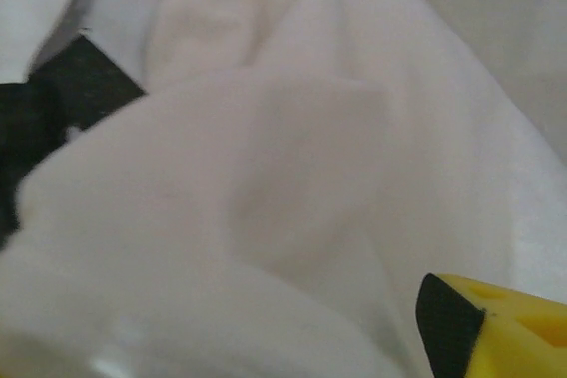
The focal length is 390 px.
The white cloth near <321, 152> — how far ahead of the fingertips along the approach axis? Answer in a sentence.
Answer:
The remaining forward travel before the fingers are even with the white cloth near <321, 152> is 2.4 in.
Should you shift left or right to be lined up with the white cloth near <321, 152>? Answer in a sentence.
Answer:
Relative to the end effector, the white cloth near <321, 152> falls on the right.
